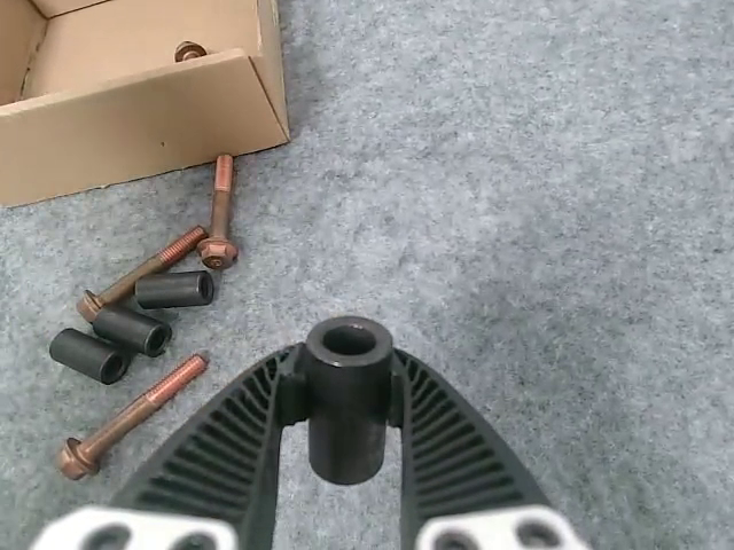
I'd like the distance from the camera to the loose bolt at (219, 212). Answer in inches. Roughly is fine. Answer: Roughly 11 inches
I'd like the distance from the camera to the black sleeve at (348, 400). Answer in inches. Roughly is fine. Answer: Roughly 4 inches
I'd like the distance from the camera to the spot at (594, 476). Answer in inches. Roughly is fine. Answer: Roughly 8 inches
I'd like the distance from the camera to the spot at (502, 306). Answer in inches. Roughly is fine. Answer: Roughly 10 inches
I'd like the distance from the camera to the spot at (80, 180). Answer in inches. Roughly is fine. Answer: Roughly 12 inches
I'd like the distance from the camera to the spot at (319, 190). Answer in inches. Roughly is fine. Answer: Roughly 12 inches
